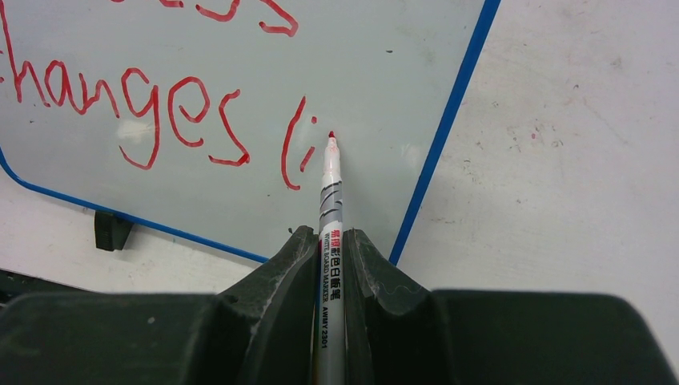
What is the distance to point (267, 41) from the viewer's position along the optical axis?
0.17 m

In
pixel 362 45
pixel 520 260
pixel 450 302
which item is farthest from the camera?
pixel 520 260

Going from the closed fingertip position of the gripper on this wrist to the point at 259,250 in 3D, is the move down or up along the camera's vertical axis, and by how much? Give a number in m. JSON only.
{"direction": "down", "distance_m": 0.023}

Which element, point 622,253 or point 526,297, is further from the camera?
point 622,253

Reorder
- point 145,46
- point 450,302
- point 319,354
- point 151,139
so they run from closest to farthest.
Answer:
point 450,302 < point 319,354 < point 145,46 < point 151,139

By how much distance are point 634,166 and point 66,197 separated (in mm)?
480

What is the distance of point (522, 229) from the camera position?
29.1 cm

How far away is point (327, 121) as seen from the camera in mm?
186

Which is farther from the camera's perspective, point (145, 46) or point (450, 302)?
point (145, 46)

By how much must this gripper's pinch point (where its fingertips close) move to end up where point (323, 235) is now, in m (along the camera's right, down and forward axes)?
(-0.002, -0.001, -0.013)

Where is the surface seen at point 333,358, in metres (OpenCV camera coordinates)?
(-0.001, 0.046, 0.096)

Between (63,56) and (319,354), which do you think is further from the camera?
(63,56)

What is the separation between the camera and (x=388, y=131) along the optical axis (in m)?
0.18

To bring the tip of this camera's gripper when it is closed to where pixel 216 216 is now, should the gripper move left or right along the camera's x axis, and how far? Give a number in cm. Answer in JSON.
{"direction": "left", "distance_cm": 8.0}

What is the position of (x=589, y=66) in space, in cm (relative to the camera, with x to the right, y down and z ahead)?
(25.3, -12.5, 34.4)

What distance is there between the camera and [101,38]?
188 mm

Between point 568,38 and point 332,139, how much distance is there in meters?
0.32

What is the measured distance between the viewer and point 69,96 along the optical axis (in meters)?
0.21

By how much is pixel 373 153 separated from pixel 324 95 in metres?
0.04

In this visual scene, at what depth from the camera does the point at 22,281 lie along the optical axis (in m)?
0.26

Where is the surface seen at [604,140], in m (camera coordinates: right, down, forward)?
(0.249, -0.048, 0.320)

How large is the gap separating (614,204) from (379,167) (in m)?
0.25

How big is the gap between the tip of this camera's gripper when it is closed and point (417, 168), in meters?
0.07

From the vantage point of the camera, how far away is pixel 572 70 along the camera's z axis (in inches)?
13.48

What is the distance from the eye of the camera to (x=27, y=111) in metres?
0.23

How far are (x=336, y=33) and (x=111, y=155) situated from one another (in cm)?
17.3

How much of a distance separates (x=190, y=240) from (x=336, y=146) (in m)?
0.16
